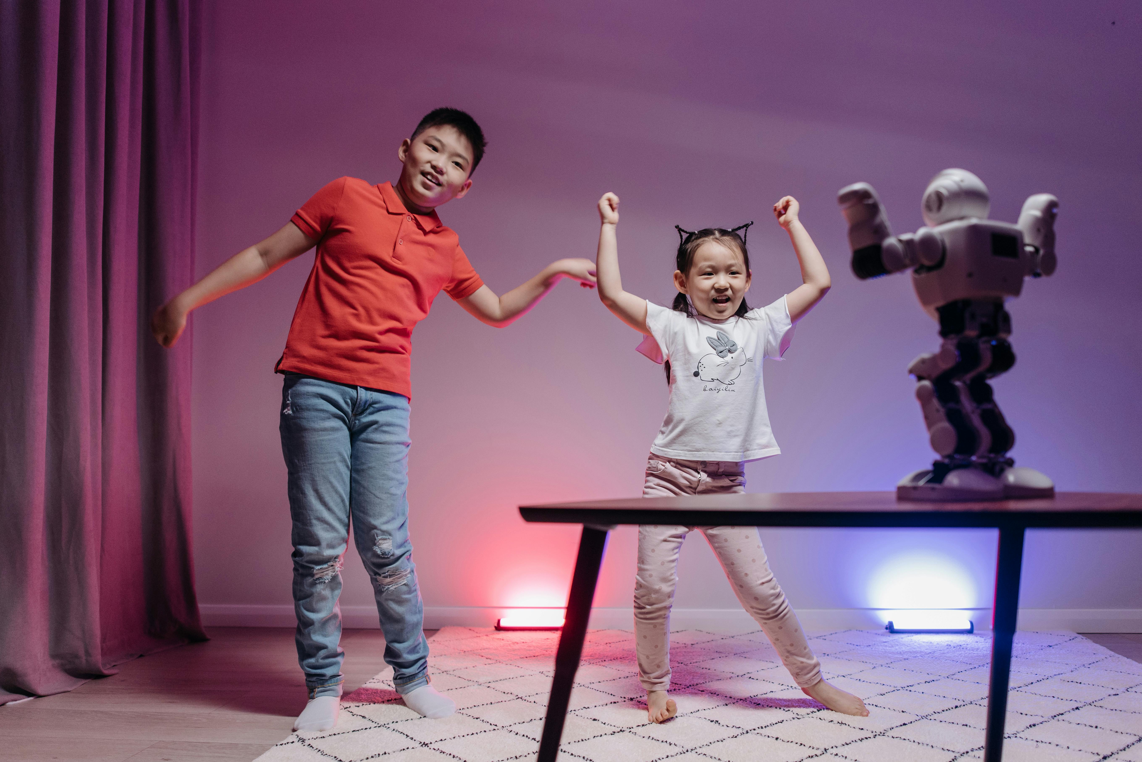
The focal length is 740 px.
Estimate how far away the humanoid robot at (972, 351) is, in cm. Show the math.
Endpoints: (947, 168), (947, 500)
Real size ≈ 35.8 cm
Apparent size = 500 - 168 = 332 px
Distance = focal length · real size / apparent size = 740 · 35.8 / 332 = 79.8 cm
